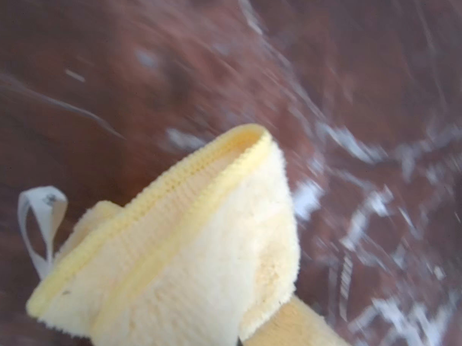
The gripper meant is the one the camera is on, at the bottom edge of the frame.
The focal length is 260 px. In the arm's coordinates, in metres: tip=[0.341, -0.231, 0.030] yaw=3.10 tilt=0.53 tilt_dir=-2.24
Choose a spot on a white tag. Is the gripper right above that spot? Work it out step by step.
White tag: at (40, 223)
Going straight down, the gripper lands at: (193, 342)
Gap right in the image ≈ -0.053 m
Gap up in the image ≈ 0.042 m
Image right, in the arm's axes = (cos(yaw), sin(yaw)) = (cos(3.10), sin(3.10)) = (-0.999, 0.042)
Image up, in the arm's axes = (-sin(yaw), cos(yaw)) = (-0.042, -0.999)
Move = gap right · image right + gap up · image up = -0.053 · (-0.999, 0.042) + 0.042 · (-0.042, -0.999) = (0.051, -0.044) m
Target = tip + move = (0.341, -0.231) + (0.051, -0.044) = (0.392, -0.275) m
Length of the move = √(0.051² + (-0.044)²) = 0.067 m
Lined up (within 0.02 m)? 0.067 ≥ 0.02, so no
